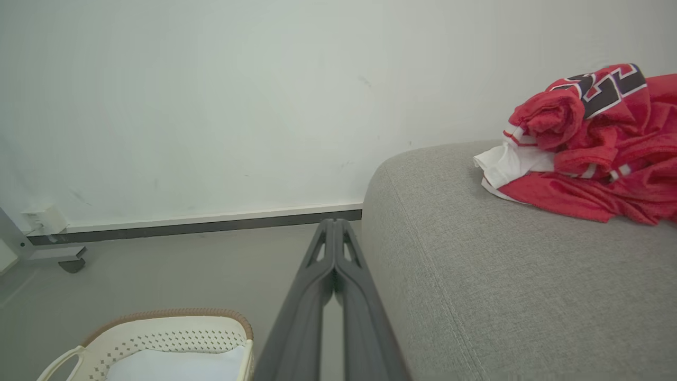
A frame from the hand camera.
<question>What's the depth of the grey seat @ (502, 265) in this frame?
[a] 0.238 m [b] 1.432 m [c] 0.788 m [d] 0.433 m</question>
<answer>[a] 0.238 m</answer>
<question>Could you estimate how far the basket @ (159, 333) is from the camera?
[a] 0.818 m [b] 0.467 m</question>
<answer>[b] 0.467 m</answer>
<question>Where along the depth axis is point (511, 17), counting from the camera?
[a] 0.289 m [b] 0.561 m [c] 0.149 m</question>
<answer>[b] 0.561 m</answer>
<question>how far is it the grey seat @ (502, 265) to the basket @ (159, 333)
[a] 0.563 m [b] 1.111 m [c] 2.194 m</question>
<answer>[a] 0.563 m</answer>
